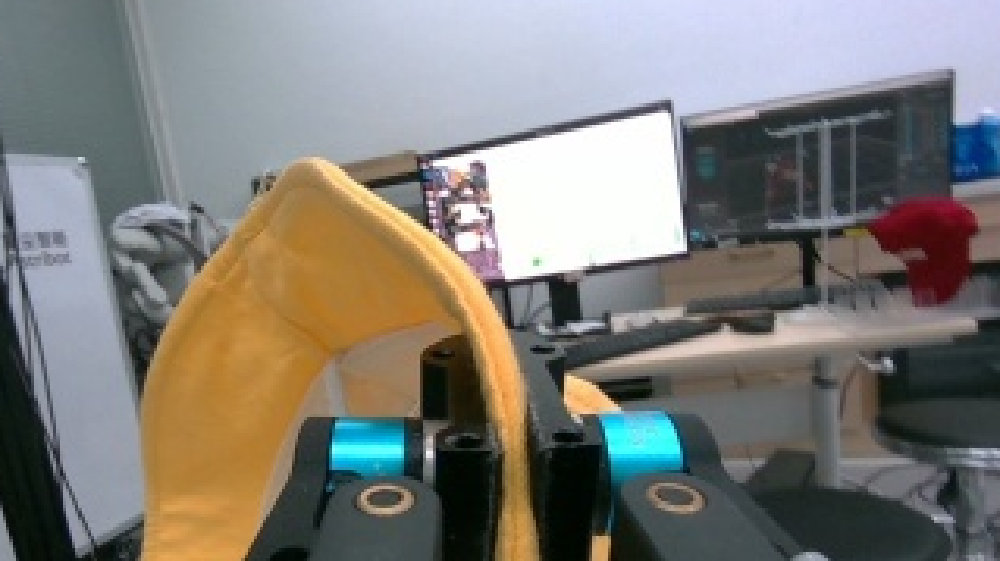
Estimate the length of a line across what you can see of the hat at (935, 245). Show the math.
Physical size ≈ 18.3 cm
Edges: (909, 202), (961, 287)
Size in pixels = √((961 - 909)² + (287 - 202)²) = 100 px
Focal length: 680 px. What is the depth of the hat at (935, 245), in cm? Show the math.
Depth = focal length × physical size / size in pixels = 680 × 18.3 / 100 = 124.4 cm
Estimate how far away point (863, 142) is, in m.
1.459
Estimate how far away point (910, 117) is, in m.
1.420
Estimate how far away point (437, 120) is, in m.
3.077
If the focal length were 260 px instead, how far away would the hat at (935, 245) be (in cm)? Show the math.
Depth = focal length × physical size / size in pixels = 260 × 18.3 / 100 = 47.6 cm
